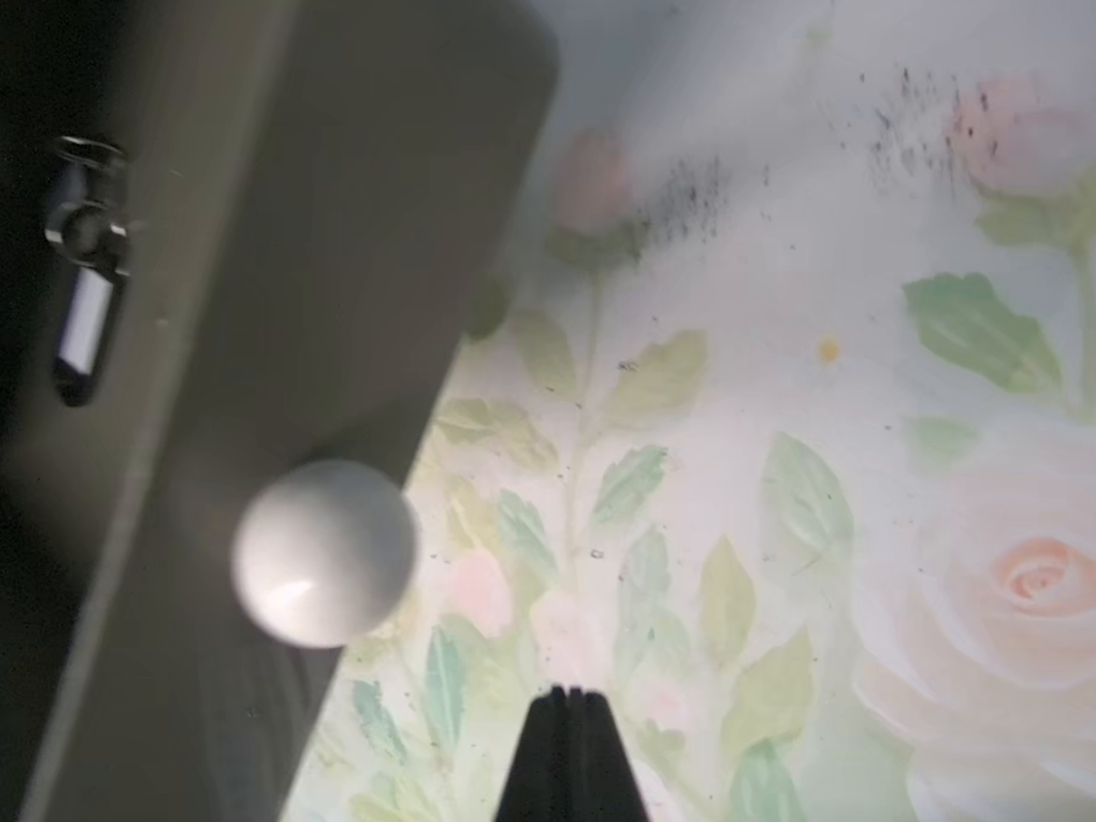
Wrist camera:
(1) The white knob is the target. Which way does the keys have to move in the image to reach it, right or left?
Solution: Right.
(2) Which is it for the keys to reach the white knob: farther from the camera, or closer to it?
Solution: Closer.
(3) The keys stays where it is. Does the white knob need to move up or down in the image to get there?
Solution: Up.
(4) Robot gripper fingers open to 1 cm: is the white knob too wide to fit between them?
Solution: Yes.
